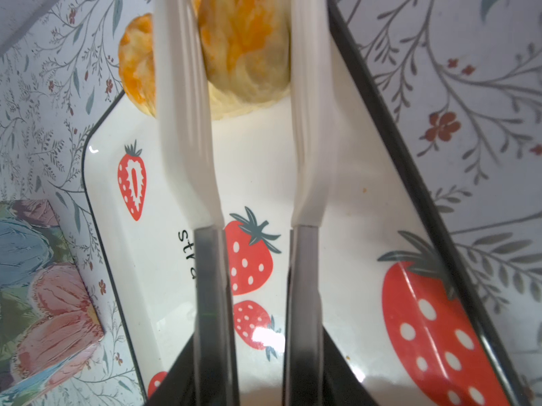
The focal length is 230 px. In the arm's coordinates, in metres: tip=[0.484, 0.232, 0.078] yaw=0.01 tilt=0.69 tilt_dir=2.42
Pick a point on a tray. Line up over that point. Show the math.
Tray: at (377, 246)
Going straight down, the gripper lands at: (303, 282)
Offset right in the image ≈ 0.040 m
Offset up in the image ≈ 0.027 m
Image right, in the arm's axes = (cos(yaw), sin(yaw)) = (cos(0.01), sin(0.01)) = (1.000, 0.010)
Image up, in the arm's axes = (-sin(yaw), cos(yaw)) = (-0.010, 1.000)
Move = offset right × image right + offset up × image up = 0.040 × (1.000, 0.010) + 0.027 × (-0.010, 1.000) = (0.040, 0.027) m
New position = tip + move = (0.484, 0.232) + (0.040, 0.027) = (0.524, 0.259) m
Length of the move = √(0.040² + 0.027²) = 0.048 m
Already lined up (within 0.02 m)? 0.048 ≥ 0.02, so no
